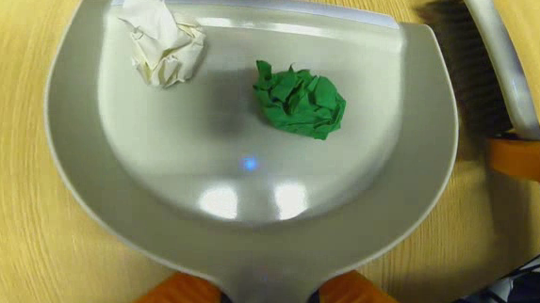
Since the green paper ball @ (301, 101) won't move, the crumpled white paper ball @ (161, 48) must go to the right in the image to meet it.
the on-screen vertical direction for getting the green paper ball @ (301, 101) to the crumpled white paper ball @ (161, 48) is up
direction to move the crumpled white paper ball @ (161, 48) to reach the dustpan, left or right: right
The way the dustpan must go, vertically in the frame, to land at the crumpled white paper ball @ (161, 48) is up.
